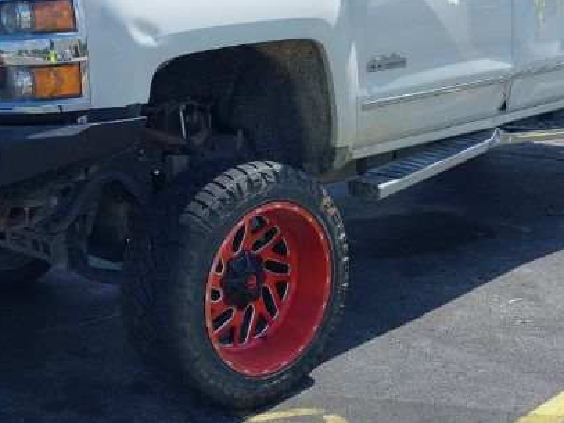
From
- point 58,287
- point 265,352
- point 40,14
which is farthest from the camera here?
point 58,287

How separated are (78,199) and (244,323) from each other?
2.52 feet

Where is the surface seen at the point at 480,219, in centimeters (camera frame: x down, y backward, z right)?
(5, -611, 118)

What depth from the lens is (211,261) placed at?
3.48 m

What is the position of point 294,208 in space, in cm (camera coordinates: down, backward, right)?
(-1, -373, 5)

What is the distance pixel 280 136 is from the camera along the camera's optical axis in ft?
13.7

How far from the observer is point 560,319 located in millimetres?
4496

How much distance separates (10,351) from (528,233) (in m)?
2.92

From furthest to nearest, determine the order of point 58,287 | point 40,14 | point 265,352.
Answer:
1. point 58,287
2. point 265,352
3. point 40,14

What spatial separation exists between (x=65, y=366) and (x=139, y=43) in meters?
1.56

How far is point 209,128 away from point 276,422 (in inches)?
47.7

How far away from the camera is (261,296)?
3.86 meters

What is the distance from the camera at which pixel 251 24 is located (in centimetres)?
359

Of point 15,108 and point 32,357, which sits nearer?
point 15,108

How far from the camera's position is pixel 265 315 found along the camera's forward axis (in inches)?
154

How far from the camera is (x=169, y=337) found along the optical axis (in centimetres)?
343

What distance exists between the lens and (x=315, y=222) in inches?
150

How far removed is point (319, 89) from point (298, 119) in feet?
0.53

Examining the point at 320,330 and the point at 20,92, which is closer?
the point at 20,92

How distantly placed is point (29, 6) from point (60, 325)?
1.96m

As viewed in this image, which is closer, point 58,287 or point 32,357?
point 32,357

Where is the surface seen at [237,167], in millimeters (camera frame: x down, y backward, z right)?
(-158, -3641, -157)

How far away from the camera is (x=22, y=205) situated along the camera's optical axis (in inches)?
139
